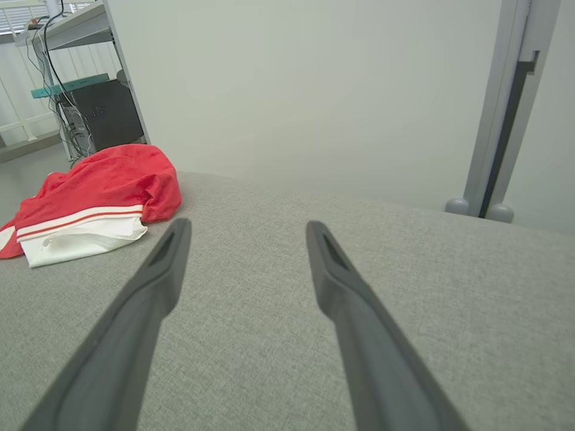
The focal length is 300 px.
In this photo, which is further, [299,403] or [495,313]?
[495,313]

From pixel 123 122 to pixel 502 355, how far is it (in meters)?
2.397

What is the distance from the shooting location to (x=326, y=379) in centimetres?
18.5

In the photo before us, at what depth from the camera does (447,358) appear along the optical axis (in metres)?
0.194

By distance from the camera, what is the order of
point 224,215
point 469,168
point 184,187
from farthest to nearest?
point 469,168 → point 184,187 → point 224,215

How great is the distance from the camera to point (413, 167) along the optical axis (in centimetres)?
61.6

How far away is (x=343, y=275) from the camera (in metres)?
0.084

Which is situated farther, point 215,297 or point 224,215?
point 224,215

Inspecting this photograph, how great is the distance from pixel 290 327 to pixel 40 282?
280 millimetres

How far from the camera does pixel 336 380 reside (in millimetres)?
185

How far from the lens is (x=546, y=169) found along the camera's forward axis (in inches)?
20.19

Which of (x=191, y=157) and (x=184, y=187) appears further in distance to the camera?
(x=191, y=157)

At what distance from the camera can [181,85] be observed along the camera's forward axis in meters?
0.821

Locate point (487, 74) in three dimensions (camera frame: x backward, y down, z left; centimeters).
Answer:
(-48.9, -22.4, -31.6)

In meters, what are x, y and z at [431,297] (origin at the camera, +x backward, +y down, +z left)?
(-0.237, 0.063, -0.109)

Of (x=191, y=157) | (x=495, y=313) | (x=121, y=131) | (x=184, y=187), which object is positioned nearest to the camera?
(x=495, y=313)

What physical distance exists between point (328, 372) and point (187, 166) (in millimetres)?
920

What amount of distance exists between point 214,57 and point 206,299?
0.682 metres

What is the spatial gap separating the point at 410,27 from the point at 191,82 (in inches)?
22.16

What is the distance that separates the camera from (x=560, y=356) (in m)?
0.190

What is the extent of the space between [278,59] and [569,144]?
53.7cm

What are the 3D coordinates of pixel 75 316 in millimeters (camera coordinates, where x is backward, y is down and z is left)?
(-241, 92, 191)

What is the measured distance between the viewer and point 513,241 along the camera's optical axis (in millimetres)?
306
